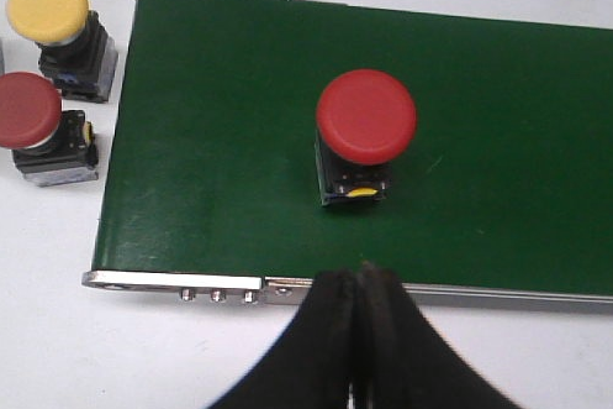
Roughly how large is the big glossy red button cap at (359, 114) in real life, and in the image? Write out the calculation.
Actual size: about 4.0 cm
Endpoints: (319, 101), (414, 132)
Size in the image = sqrt((414 - 319)^2 + (132 - 101)^2) = 100 px
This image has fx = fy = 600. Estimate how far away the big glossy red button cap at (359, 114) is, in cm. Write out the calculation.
Distance = focal length * actual size / size in the image = 600 * 4.0 / 100 = 24.0 cm
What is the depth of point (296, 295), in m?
0.316
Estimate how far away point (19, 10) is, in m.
0.296
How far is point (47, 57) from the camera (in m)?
0.317
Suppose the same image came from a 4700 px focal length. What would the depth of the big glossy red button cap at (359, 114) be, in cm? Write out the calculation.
Distance = focal length * actual size / size in the image = 4700 * 4.0 / 100 = 188.0 cm
